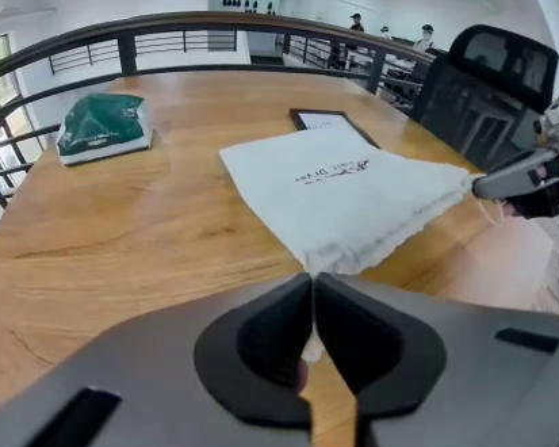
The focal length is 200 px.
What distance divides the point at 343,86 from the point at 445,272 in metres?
0.778

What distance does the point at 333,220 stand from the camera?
0.768 feet

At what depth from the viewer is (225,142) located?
1.117 ft

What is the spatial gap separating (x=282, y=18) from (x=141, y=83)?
0.628 m

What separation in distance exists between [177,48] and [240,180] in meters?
6.873

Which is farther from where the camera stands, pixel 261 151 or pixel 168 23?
pixel 168 23

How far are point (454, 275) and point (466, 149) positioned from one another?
46.8 centimetres

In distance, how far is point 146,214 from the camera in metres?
0.237

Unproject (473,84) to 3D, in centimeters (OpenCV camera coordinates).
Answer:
(55.3, -37.5, 33.8)

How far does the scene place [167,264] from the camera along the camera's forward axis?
204mm

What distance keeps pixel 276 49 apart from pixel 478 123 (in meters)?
7.986

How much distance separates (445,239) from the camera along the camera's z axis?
237 mm

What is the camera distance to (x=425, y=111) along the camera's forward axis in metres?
0.525

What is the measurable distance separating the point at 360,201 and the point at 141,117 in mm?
368

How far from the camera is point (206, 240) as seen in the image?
0.226 metres

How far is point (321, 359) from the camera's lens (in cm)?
16.7

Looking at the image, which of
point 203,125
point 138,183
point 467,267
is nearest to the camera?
point 467,267

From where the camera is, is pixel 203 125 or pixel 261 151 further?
pixel 203 125

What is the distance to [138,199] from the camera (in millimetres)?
249

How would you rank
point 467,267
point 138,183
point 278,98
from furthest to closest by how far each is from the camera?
point 278,98
point 138,183
point 467,267

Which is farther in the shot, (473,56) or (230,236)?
(473,56)

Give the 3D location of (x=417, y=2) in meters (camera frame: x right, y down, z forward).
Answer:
(3.681, -5.992, 2.729)

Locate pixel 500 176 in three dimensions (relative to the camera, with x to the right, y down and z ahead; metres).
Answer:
(0.226, -0.036, 0.136)
